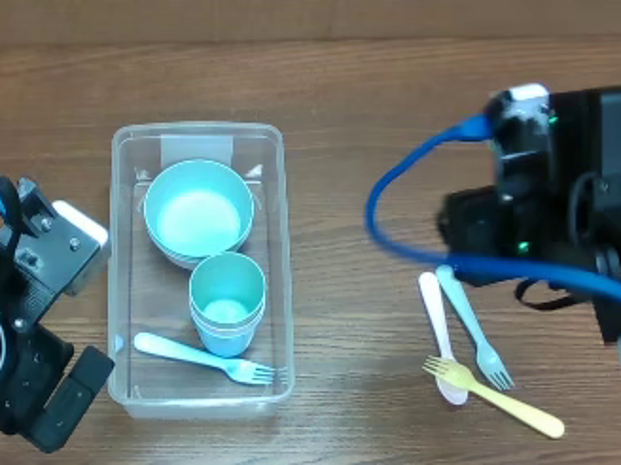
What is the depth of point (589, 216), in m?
0.505
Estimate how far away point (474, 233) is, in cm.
62.2
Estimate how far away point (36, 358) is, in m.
0.491
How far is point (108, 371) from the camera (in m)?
0.510
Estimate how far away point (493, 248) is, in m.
0.628
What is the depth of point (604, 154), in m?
0.494
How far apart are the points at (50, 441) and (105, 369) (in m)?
0.054
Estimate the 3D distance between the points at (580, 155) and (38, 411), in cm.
35.7
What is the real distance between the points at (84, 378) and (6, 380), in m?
0.045
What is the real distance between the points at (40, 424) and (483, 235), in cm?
34.2
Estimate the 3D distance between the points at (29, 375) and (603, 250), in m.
0.324
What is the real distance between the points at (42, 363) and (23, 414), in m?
0.032
